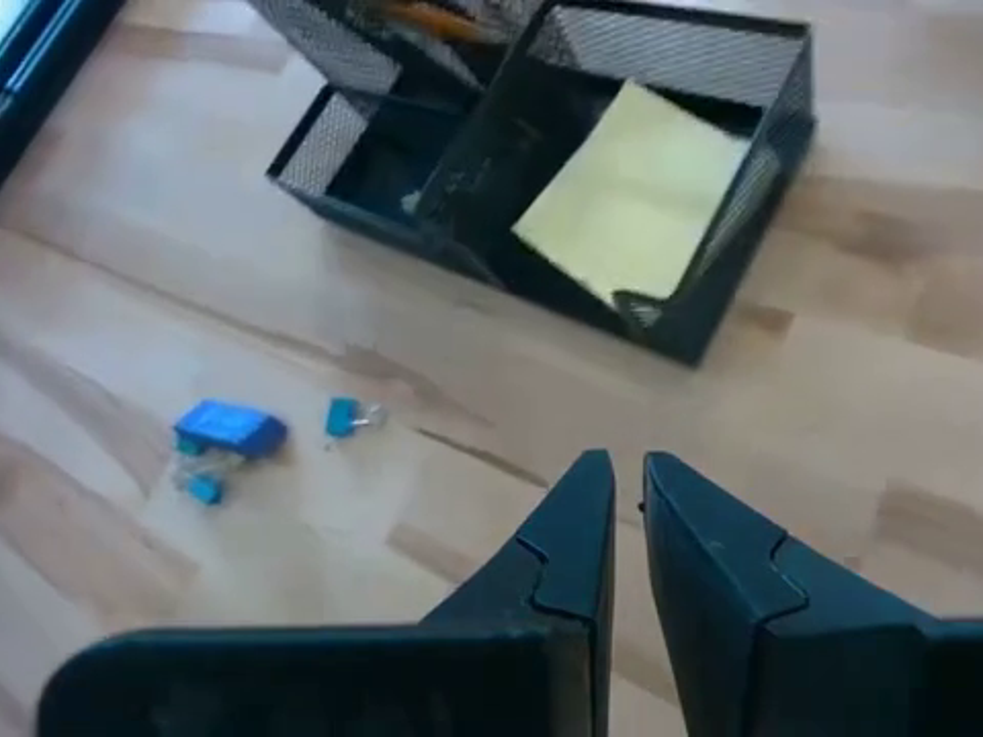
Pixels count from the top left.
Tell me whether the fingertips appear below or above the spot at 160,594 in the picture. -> above
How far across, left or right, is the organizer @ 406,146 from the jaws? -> left: 0.093 metres
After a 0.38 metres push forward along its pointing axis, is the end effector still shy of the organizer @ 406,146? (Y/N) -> N
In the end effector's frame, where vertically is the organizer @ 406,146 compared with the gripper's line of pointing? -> up: 0.042 metres
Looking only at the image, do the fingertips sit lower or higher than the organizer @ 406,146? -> lower
